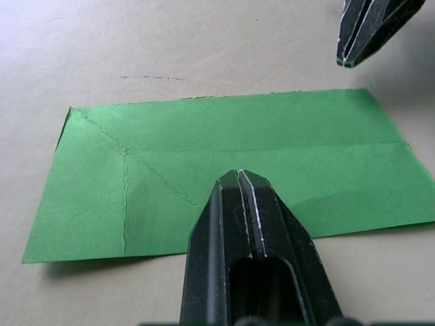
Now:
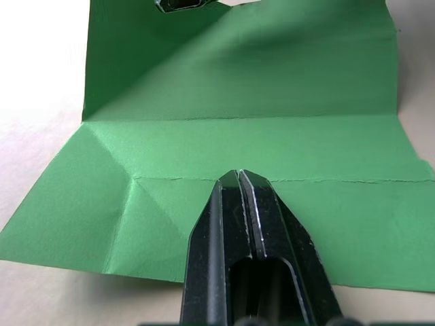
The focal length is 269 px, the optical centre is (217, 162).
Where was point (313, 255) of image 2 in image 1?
on the gripper
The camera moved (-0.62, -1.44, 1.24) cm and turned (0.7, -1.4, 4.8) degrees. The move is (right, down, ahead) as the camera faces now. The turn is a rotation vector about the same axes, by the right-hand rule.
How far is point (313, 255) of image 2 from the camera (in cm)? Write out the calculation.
Match in image 1: it moves with the camera, so can't triangulate
Depth ≈ 6.1 cm
